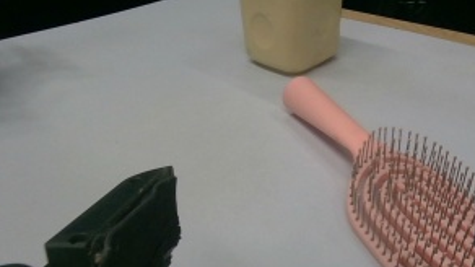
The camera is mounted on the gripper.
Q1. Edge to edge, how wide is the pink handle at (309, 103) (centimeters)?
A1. 2.1 cm

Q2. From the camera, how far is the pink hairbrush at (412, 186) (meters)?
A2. 0.204 m

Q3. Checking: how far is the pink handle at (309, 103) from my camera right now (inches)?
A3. 10.4 in

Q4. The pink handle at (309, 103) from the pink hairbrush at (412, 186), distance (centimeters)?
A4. 10.1 cm

